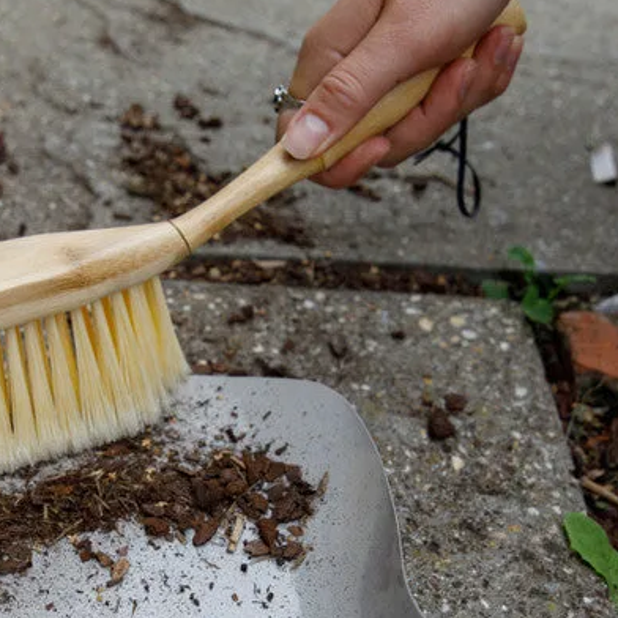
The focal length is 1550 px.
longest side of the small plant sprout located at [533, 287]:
5.0 centimeters
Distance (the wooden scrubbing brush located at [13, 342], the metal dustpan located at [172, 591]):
11.2 centimeters
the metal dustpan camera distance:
55.4 centimeters
